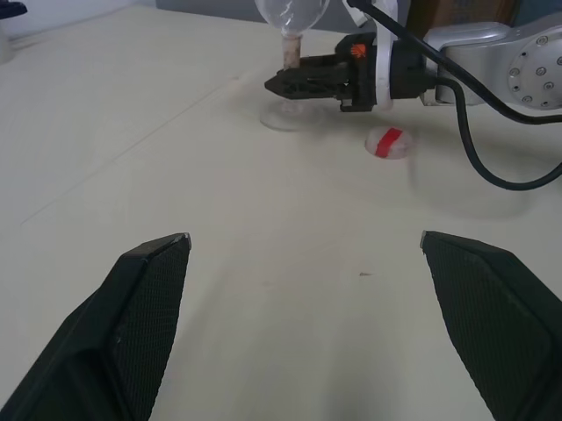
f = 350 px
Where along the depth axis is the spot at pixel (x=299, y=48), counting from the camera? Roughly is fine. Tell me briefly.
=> I'd say 311 mm.
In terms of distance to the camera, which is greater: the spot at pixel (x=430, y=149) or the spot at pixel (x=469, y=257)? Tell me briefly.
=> The spot at pixel (x=430, y=149) is the more distant one.
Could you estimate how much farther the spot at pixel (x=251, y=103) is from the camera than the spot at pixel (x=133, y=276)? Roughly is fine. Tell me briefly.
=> Roughly 325 mm.
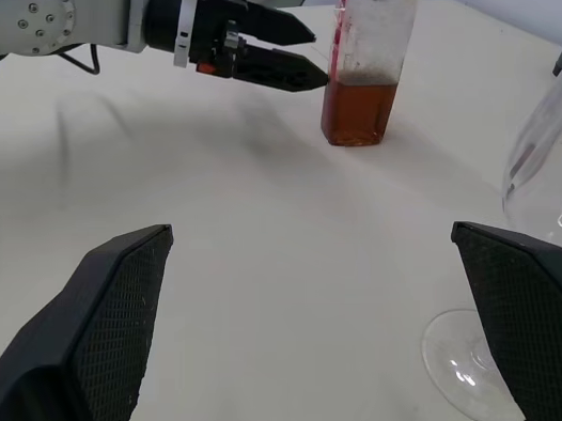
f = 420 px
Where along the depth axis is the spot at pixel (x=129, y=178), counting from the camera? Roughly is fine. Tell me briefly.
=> I'd say 329 mm.
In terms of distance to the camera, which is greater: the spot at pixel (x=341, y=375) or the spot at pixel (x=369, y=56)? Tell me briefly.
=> The spot at pixel (x=369, y=56) is the more distant one.
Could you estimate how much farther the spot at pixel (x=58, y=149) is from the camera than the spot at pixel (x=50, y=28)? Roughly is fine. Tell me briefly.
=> Roughly 69 mm.
